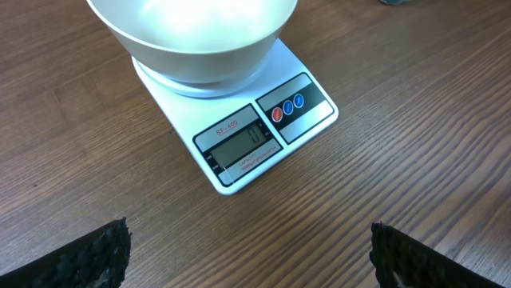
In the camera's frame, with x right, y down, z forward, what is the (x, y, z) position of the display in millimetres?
(-7, -6, 246)
